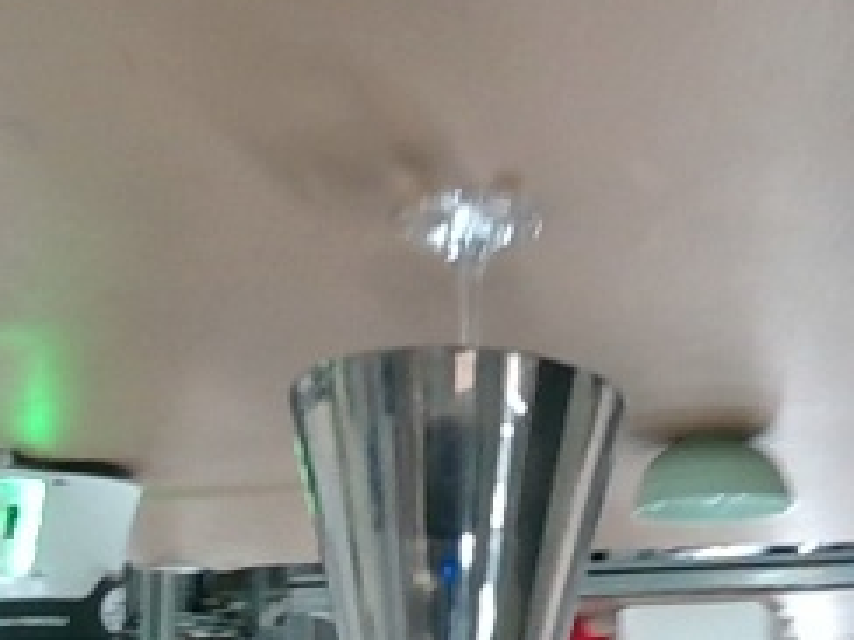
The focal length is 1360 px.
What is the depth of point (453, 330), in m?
0.801
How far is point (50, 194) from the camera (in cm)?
58.0
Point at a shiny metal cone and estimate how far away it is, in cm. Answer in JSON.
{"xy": [460, 459], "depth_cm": 13.8}
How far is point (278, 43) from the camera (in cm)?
46.0
